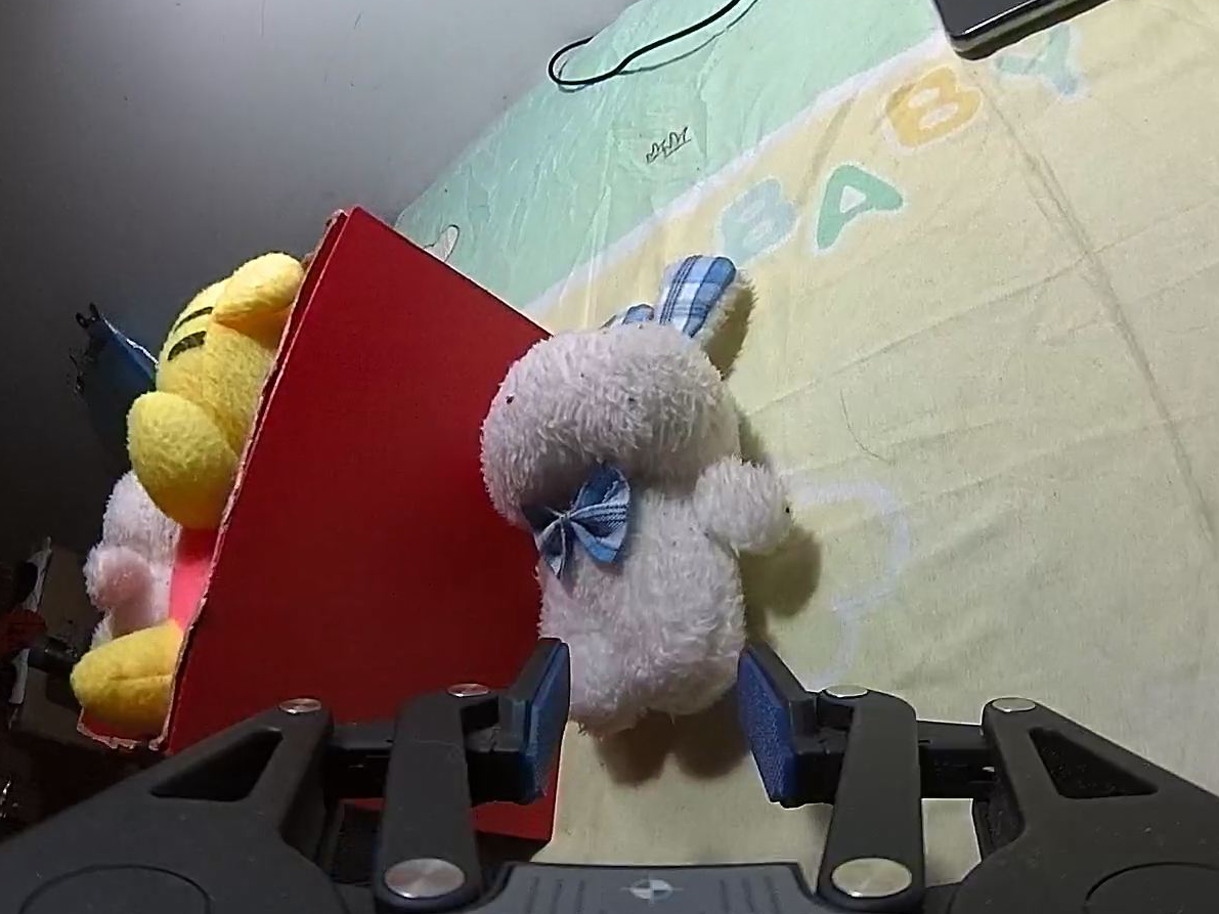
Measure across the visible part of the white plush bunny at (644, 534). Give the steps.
Physical size ≈ 10.9 cm
Opposite edges: (600, 330), (683, 713)
Size in pixels = √((683 − 600)² + (713 − 330)²) = 392 px
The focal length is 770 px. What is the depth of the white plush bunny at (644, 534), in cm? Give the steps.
Depth = focal length × physical size ÷ size in pixels = 770 × 10.9 ÷ 392 = 21.4 cm
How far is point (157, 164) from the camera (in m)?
0.66
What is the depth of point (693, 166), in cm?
35.0
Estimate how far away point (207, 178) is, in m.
0.68
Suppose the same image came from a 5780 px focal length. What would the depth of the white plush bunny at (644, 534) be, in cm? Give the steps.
Depth = focal length × physical size ÷ size in pixels = 5780 × 10.9 ÷ 392 = 160.7 cm
